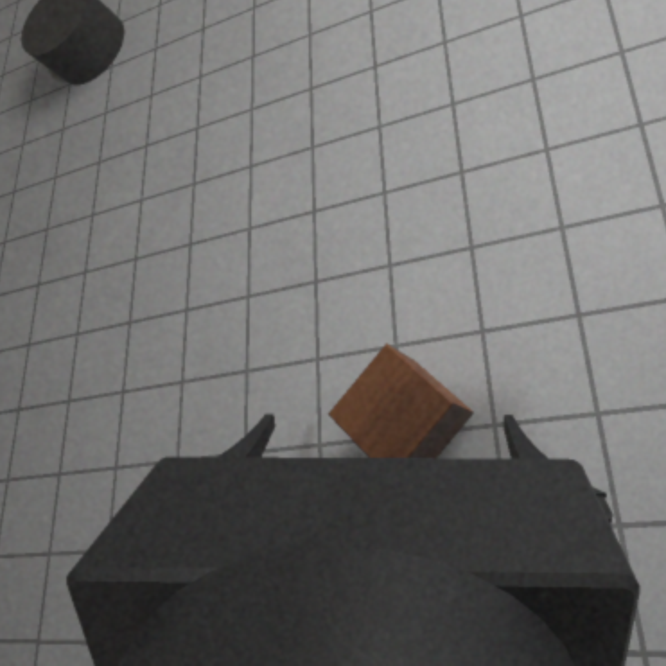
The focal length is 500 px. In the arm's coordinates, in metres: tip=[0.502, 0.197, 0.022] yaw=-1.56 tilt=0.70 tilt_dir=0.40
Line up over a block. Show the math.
Block: pixel (399, 410)
Going straight down, the gripper lands at: (401, 423)
Error right in the picture ≈ -0.001 m
Error up in the picture ≈ 0.004 m
Picture right, in the arm's axes = (cos(yaw), sin(yaw)) = (cos(-1.56), sin(-1.56)) = (0.011, -1.000)
Picture up, in the arm's axes = (-sin(yaw), cos(yaw)) = (1.000, 0.011)
Move = error right · picture right + error up · picture up = -0.001 · (0.011, -1.000) + 0.004 · (1.000, 0.011) = (0.004, 0.001) m
Goal = tip + move = (0.502, 0.197) + (0.004, 0.001) = (0.506, 0.198) m
Distance to move = √(0.004² + 0.001²) = 0.004 m
Lined up before the move (within 0.02 m)? 0.004 < 0.02, so yes
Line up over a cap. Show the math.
Cap: pixel (72, 33)
Going straight down, the gripper lands at: (401, 423)
Error right in the picture ≈ -0.208 m
Error up in the picture ≈ 0.228 m
Picture right, in the arm's axes = (cos(yaw), sin(yaw)) = (cos(-1.56), sin(-1.56)) = (0.011, -1.000)
Picture up, in the arm's axes = (-sin(yaw), cos(yaw)) = (1.000, 0.011)
Move = error right · picture right + error up · picture up = -0.208 · (0.011, -1.000) + 0.228 · (1.000, 0.011) = (0.226, 0.211) m
Goal = tip + move = (0.502, 0.197) + (0.226, 0.211) = (0.728, 0.408) m
Distance to move = √(0.226² + 0.211²) = 0.309 m
Lined up before the move (within 0.02 m)? 0.309 ≥ 0.02, so no
